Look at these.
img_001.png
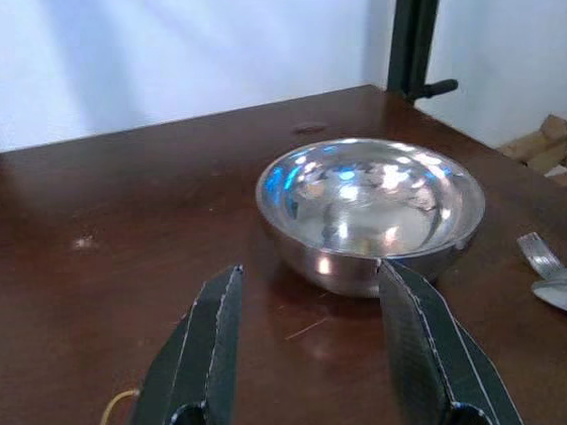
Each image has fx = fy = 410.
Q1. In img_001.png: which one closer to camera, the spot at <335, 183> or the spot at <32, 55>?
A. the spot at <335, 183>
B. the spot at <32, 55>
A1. A

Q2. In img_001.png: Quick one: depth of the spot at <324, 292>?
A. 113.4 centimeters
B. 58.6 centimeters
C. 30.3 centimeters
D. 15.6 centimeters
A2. C

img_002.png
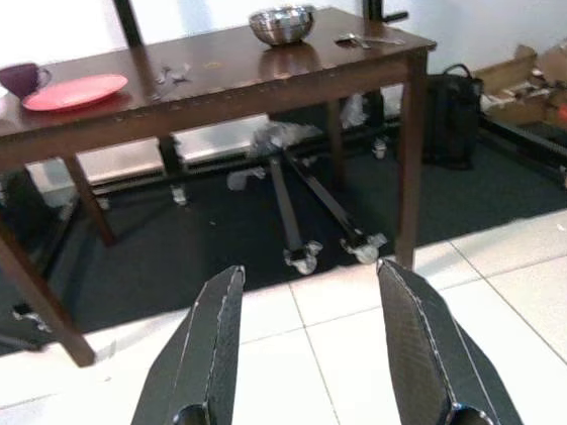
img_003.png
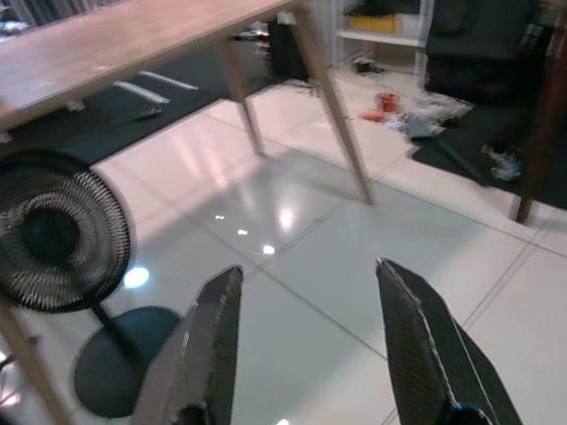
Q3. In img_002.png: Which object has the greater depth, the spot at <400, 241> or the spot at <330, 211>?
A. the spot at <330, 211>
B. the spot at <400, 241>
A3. A

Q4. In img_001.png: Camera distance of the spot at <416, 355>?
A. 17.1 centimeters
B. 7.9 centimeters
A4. B

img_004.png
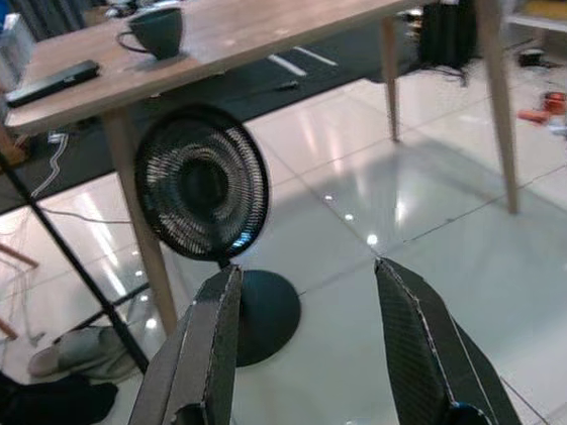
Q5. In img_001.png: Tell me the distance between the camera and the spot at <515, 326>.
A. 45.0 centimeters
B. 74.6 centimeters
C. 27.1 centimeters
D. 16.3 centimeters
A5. C

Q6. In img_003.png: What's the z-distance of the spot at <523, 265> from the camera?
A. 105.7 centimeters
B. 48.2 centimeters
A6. A

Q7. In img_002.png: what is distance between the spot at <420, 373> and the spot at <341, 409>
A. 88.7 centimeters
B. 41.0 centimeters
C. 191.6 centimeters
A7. A

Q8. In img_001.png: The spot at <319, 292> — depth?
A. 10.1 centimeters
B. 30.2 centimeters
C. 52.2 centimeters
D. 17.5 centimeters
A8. B

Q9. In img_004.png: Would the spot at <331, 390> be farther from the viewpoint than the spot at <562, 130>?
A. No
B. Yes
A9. A

